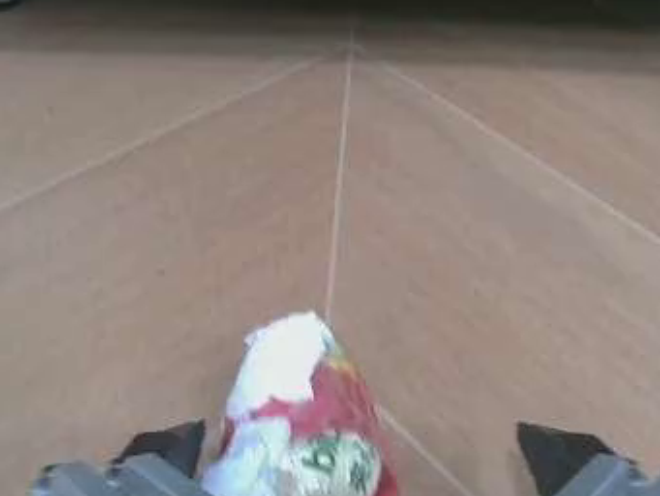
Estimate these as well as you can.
Is it the case that point <244, 485> lies farther from the camera than point <647, 353>? True or false?
false

Is it the case that point <537, 39> lies farther from the camera than point <467, 252>? True or false?
true

Is it the case that point <345, 475> lies farther from the camera than point <631, 279>? True or false?
false

Please report the distance between the lens and point <511, 363>. Report lengths in centimeters. Leave out the unit.
25.5

What is the direct line distance between point <467, 252> and point <244, 485> in centimeters? Leave out the unit.
14.2

Length of the straight line joining point <345, 475> and point <647, 353> in centimeters? Leave out the unit.
12.8

What distance is there between point <511, 363> and point <631, 279> in centimeters? Leave out the unit.
6.6

